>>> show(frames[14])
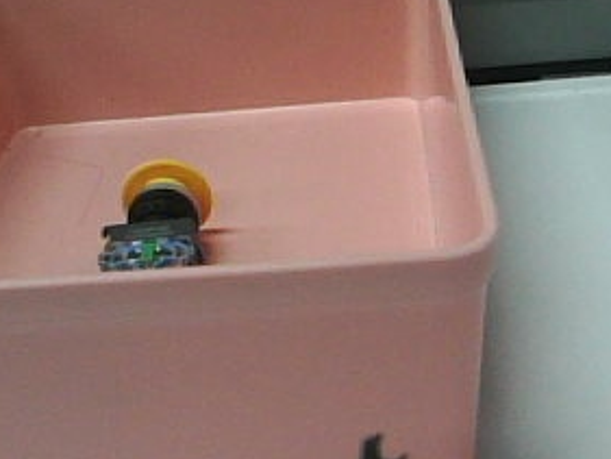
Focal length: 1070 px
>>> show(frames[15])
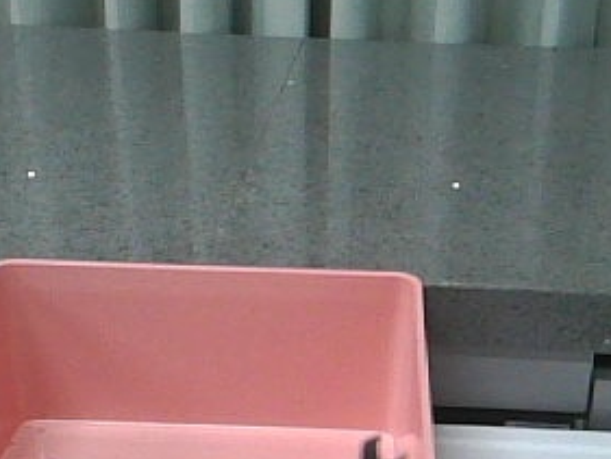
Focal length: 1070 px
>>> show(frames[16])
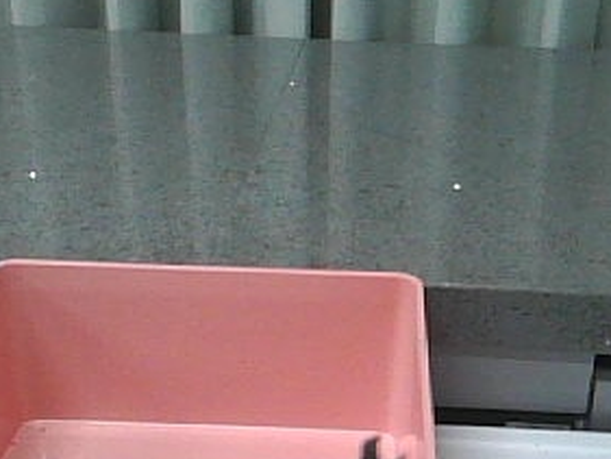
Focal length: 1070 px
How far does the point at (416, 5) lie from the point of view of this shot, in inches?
It's about 47.8 inches away.
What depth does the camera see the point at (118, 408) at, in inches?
Around 24.6 inches.
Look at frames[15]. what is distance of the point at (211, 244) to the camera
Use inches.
Somewhere near 25.6 inches.
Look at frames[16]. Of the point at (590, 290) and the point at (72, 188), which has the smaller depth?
Pretty sure it's the point at (590, 290).
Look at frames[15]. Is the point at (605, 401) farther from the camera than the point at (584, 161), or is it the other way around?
Probably the point at (584, 161).
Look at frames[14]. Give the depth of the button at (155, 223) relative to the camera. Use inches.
Approximately 16.7 inches.
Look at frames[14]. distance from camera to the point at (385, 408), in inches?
About 11.4 inches from the camera.
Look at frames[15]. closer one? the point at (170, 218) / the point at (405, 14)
The point at (170, 218) is closer.
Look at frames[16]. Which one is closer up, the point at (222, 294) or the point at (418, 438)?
The point at (418, 438) is the nearer one.
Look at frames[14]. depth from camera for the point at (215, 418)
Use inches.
Close to 11.6 inches.
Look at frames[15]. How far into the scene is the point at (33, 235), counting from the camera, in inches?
About 25.9 inches from the camera.
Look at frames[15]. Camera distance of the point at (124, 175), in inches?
It's 30.0 inches away.
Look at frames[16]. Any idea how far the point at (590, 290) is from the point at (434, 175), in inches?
It's about 8.0 inches.
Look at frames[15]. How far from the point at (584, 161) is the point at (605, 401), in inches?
Looks like 9.3 inches.
